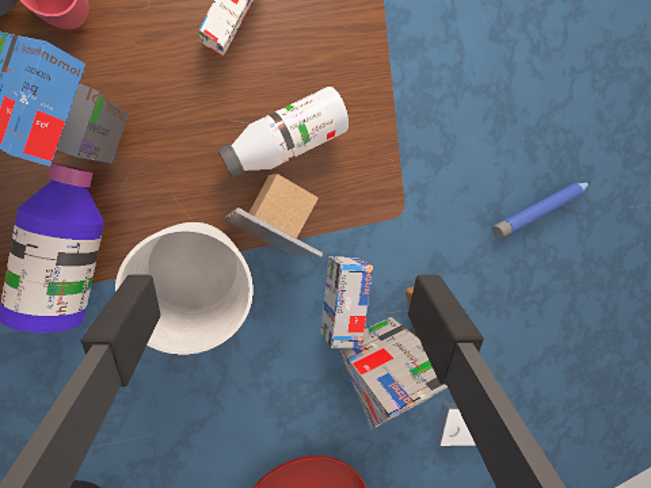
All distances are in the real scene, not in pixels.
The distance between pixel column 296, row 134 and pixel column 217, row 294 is 0.183 m.
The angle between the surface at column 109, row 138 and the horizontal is 90°.
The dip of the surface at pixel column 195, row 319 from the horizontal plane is 86°.
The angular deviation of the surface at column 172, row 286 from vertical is 90°.
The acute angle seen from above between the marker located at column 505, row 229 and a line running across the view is 24°.
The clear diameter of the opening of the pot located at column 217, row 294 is 0.100 m.
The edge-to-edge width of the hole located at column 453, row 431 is 0.017 m.
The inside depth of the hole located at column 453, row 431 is 0.004 m.
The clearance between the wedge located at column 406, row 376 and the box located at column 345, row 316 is 0.007 m.
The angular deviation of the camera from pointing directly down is 20°.
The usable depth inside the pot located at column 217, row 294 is 0.086 m.
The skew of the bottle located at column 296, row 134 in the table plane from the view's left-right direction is 25°.
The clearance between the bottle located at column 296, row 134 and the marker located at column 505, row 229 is 0.230 m.
